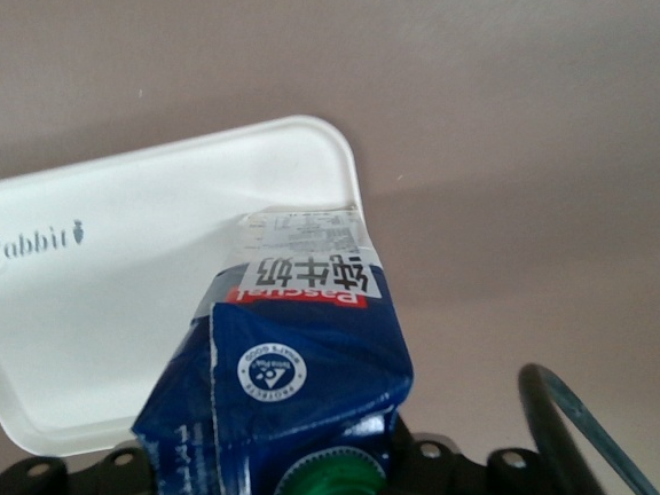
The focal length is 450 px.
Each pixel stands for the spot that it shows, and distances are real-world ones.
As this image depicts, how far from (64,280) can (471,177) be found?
0.929ft

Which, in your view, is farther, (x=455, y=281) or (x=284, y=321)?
(x=455, y=281)

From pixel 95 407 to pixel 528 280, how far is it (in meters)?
0.338

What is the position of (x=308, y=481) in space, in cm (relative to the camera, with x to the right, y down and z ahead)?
(-0.5, 5.3, 10.0)

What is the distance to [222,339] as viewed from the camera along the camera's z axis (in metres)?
0.121

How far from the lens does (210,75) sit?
0.265 m

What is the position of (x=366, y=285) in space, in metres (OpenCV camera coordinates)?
(0.013, 0.014, 0.160)

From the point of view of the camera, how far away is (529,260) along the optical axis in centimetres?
31.5

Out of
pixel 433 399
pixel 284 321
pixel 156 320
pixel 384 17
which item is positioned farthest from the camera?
pixel 433 399

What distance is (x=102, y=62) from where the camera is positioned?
0.851 ft

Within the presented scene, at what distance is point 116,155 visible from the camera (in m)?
0.278

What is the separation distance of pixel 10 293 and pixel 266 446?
288 mm

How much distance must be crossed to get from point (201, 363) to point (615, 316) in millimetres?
329

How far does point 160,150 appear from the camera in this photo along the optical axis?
0.901 feet

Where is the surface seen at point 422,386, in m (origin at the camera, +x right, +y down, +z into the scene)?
(0.072, 0.109, 0.349)

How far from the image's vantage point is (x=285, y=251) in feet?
0.633

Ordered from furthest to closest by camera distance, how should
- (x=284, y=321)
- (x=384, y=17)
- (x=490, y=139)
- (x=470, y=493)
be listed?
(x=490, y=139) > (x=384, y=17) > (x=284, y=321) > (x=470, y=493)

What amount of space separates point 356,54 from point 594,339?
0.272 m

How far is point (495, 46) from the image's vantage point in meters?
0.265

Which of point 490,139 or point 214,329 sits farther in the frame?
point 490,139

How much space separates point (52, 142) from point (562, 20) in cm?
32.0

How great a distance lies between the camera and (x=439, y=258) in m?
0.312
